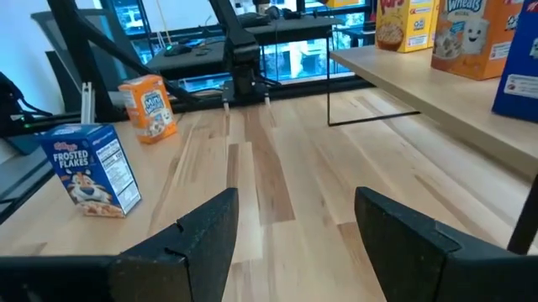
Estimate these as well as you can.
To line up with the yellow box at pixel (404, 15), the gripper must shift right.
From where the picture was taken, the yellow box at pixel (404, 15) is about 0.386 m away.
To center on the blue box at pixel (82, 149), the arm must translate left.
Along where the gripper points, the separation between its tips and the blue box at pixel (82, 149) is 0.202 m.
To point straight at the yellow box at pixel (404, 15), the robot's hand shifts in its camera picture up.
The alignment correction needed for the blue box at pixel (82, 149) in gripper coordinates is 0.237 m left and 0.055 m down.
